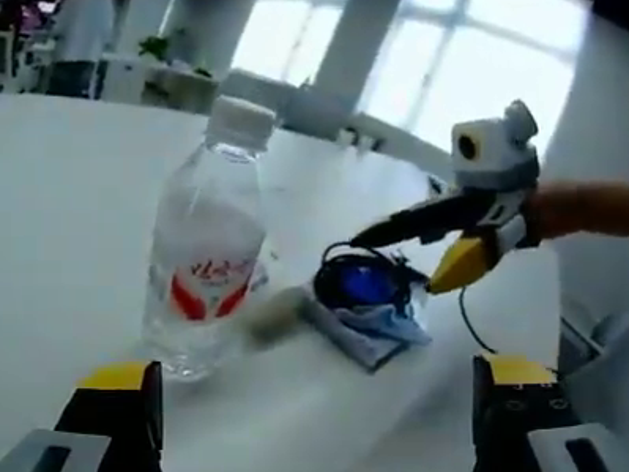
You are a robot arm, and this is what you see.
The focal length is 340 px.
Q1. Tell me if the bottle at pixel (208, 234) would slide into a 3 cm opening without touching the sides.
A1. no

Q2. please estimate depth for the bottle at pixel (208, 234)
[centimetres]
A2. The bottle at pixel (208, 234) sits about 15.1 cm away.

